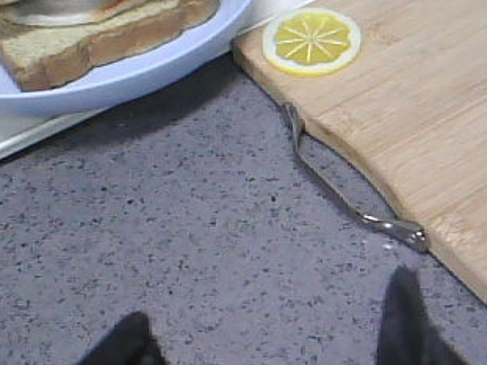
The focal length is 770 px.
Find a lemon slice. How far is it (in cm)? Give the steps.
Pixel: (313, 39)
Edge pixels: (263, 41), (360, 41)
Size in pixels = 360 − 263 = 97 px
Real size ≈ 5.5 cm
Depth = focal length × real size ÷ size in pixels = 770 × 5.5 ÷ 97 = 43.7 cm
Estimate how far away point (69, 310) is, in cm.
35.4
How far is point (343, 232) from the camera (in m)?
0.37
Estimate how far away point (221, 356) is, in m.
0.33
